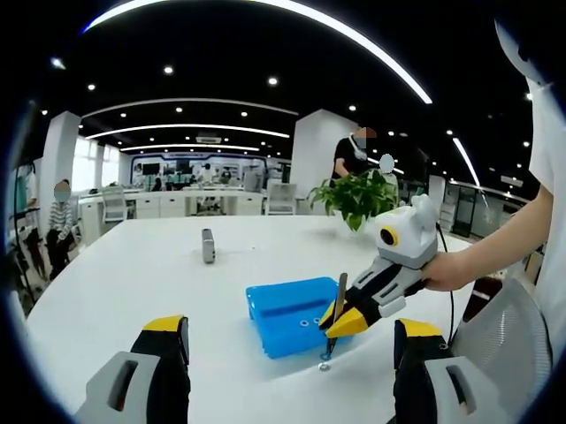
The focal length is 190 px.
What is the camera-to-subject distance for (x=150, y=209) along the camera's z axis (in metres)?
2.017

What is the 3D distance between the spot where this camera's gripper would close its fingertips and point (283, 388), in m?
0.138

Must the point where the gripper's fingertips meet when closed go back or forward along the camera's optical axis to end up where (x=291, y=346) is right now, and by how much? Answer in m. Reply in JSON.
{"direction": "forward", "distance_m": 0.095}

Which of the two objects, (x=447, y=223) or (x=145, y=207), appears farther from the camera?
(x=447, y=223)

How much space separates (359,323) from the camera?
0.174 meters

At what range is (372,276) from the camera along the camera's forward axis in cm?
21.9

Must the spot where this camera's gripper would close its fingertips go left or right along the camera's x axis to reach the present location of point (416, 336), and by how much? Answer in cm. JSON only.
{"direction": "right", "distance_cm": 5.9}

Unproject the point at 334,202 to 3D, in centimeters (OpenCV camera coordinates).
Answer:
(17.5, -11.7, 77.6)

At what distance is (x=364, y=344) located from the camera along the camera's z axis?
0.240m

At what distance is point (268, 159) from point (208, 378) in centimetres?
535.3

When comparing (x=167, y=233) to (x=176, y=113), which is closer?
(x=167, y=233)

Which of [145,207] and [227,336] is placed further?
[145,207]

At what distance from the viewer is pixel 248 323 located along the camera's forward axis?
27.2cm

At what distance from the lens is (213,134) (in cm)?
457.5

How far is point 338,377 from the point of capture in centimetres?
17.9

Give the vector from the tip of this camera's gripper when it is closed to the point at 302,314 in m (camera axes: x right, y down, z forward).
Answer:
(0.011, 0.092, 0.191)

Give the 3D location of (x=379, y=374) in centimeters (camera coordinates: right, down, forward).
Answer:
(11.7, 19.7, 17.6)

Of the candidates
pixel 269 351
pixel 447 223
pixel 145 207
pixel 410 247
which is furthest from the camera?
pixel 447 223

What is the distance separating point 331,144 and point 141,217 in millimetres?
3332

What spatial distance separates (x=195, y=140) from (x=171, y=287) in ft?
18.484

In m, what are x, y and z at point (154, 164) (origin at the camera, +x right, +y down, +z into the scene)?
(-4.000, -1.884, 4.001)

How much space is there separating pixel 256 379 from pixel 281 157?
5.398 metres

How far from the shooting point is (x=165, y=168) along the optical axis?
14.304 ft

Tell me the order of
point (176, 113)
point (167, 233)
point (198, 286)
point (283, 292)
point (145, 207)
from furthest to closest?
point (176, 113) > point (145, 207) > point (167, 233) > point (198, 286) > point (283, 292)

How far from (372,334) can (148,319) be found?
1.262 ft

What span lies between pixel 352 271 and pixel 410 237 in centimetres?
34.8

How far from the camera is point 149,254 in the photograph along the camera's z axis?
0.438m
